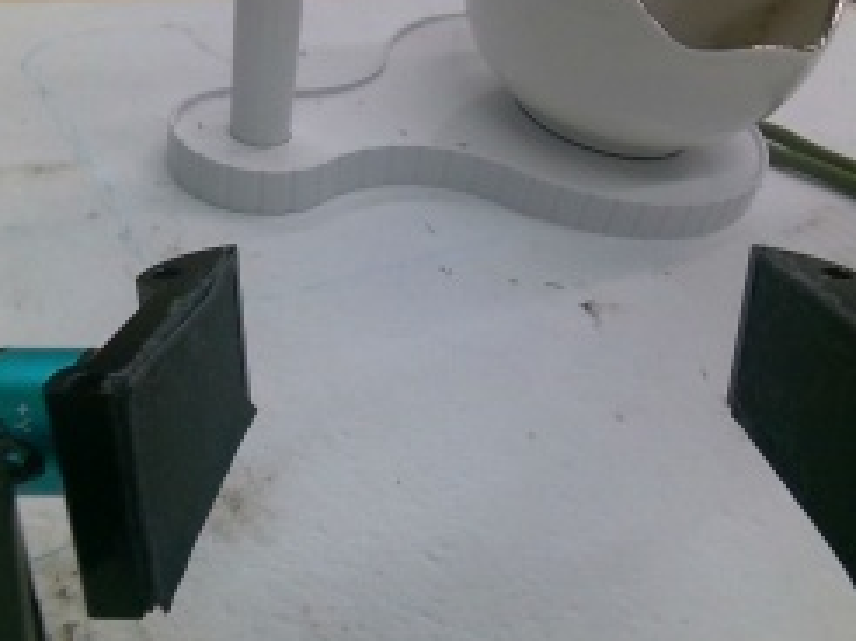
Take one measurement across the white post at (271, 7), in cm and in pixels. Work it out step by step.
Real span ≈ 2.0 cm
Edges: (233, 4), (299, 10)
Span in pixels = √((299 - 233)² + (10 - 4)²) = 66 px
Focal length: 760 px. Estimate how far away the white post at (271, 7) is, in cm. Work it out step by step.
Distance = focal length · real span / span in pixels = 760 · 2.0 / 66 = 23.0 cm
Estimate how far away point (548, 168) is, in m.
0.276
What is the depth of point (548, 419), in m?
0.200
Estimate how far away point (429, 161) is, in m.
0.272
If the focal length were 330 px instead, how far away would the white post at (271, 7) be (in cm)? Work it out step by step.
Distance = focal length · real span / span in pixels = 330 · 2.0 / 66 = 10.0 cm
